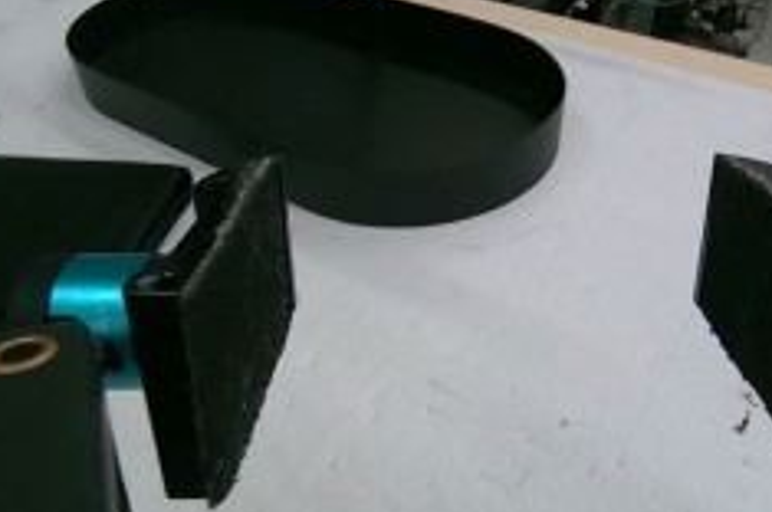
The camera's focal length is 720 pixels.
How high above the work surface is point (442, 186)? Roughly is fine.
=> 2 cm
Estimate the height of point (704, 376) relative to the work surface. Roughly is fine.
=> 0 cm
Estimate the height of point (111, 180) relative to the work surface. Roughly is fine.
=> 2 cm
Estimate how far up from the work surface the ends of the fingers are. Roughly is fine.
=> 11 cm
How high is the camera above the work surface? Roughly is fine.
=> 19 cm
